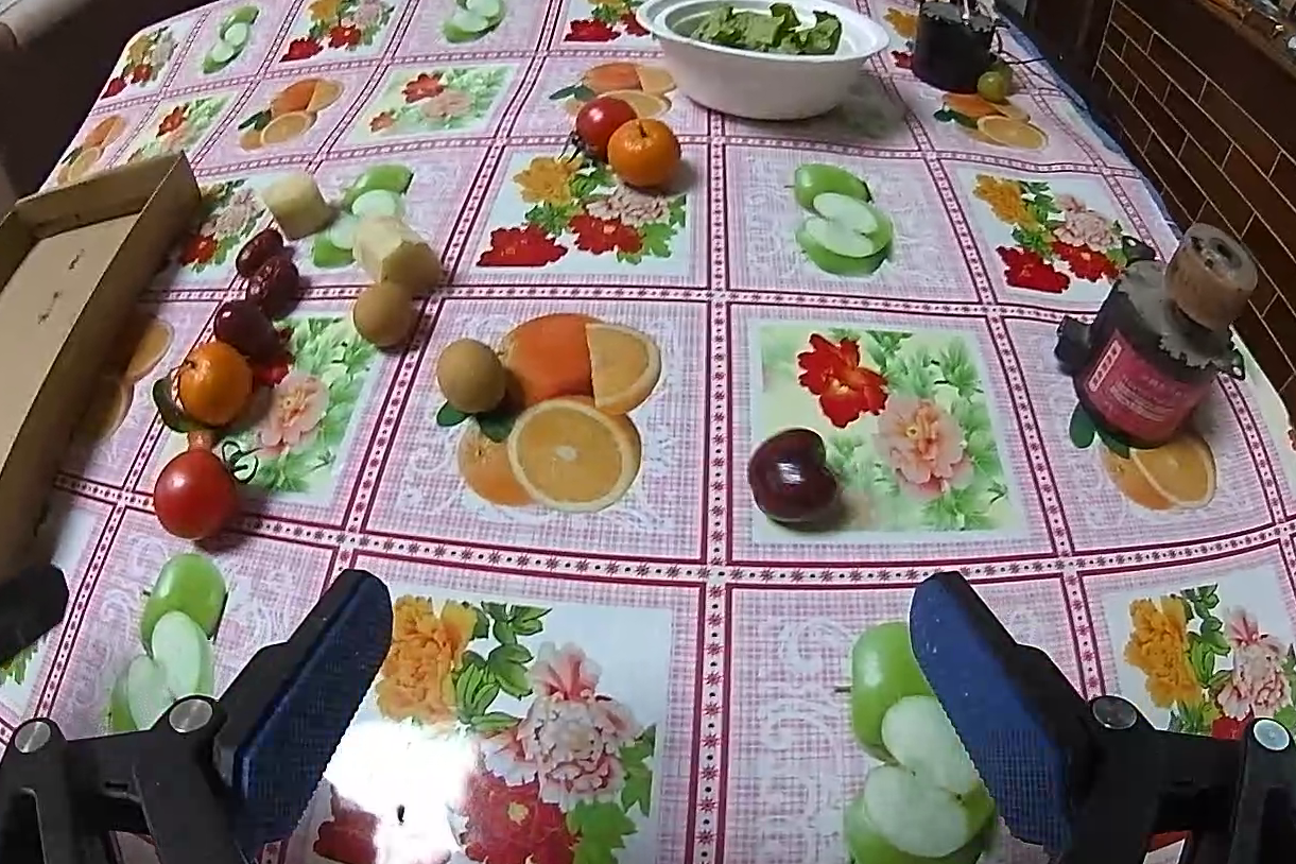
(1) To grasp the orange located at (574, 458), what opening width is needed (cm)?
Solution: 4.8 centimetres
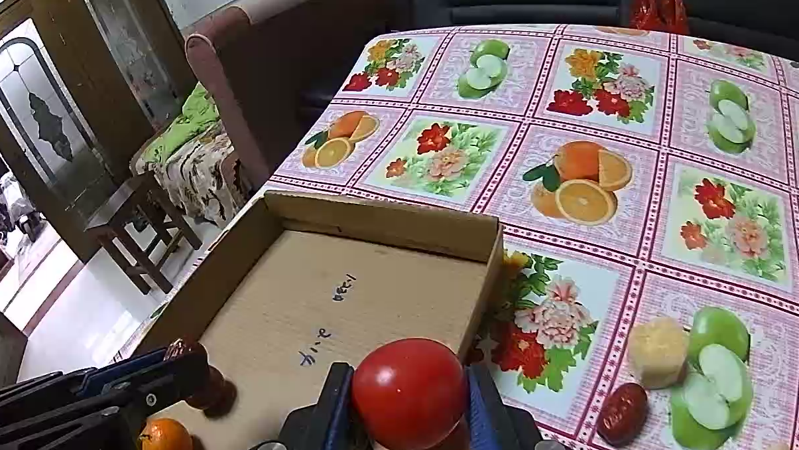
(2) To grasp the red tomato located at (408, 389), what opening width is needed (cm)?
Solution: 3.0 centimetres
